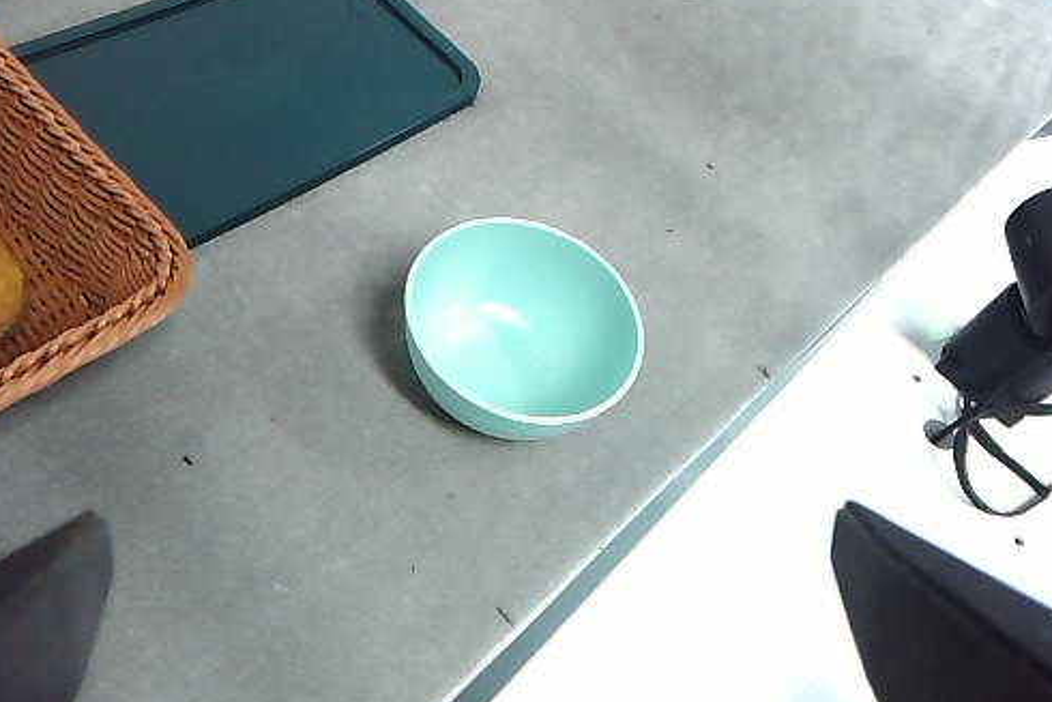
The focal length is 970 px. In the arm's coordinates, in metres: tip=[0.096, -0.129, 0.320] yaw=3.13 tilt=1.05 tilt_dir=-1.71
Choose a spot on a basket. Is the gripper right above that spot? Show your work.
Basket: at (97, 245)
Going straight down, the gripper lands: below the image
Offset right in the image ≈ -0.124 m
Offset up in the image ≈ 0.249 m
Image right, in the arm's axes = (cos(yaw), sin(yaw)) = (cos(3.13), sin(3.13)) = (-1.000, 0.012)
Image up, in the arm's axes = (-sin(yaw), cos(yaw)) = (-0.012, -1.000)
Move = offset right × image right + offset up × image up = -0.124 × (-1.000, 0.012) + 0.249 × (-0.012, -1.000) = (0.121, -0.250) m
Goal = tip + move = (0.096, -0.129) + (0.121, -0.250) = (0.217, -0.379) m
Length of the move = √(0.121² + (-0.250)²) = 0.278 m
Lined up (within 0.02 m)? 0.278 ≥ 0.02, so no
